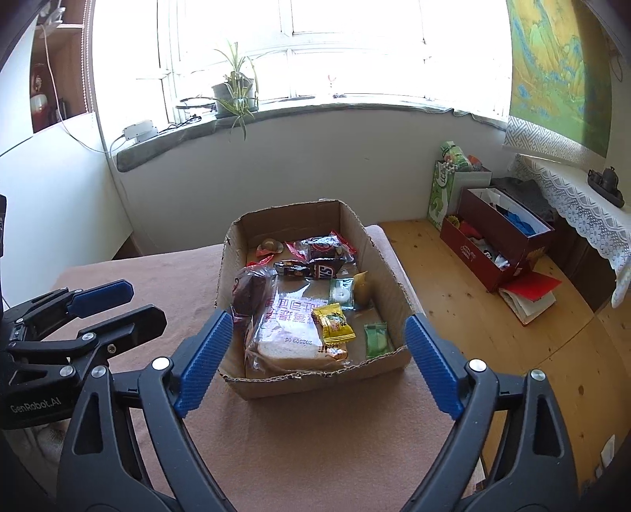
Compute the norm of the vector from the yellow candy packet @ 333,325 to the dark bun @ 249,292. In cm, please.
Approximately 9.7cm.
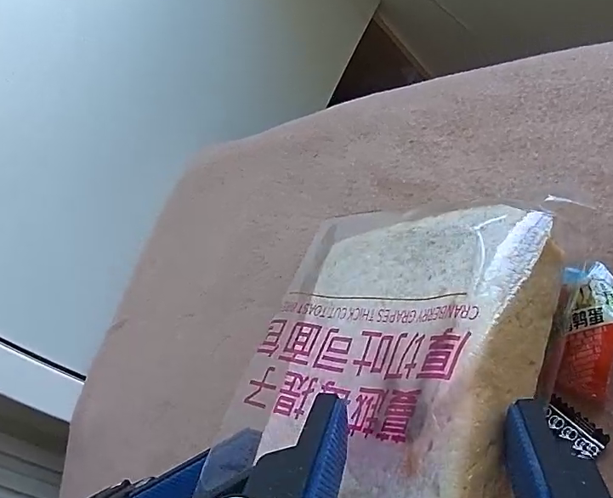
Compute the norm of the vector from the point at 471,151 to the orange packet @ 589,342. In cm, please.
Approximately 12.0cm.
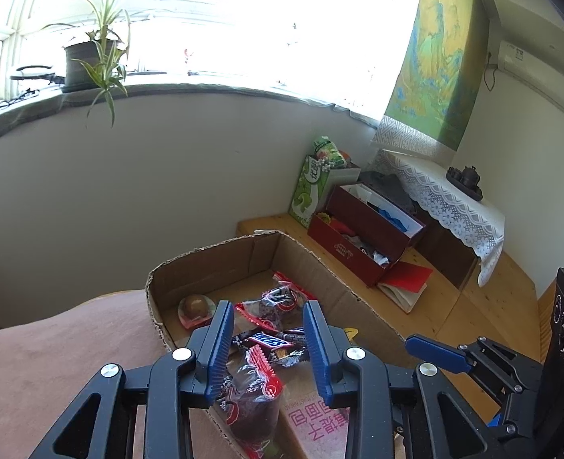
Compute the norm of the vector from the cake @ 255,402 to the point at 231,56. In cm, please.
Approximately 147.7cm.
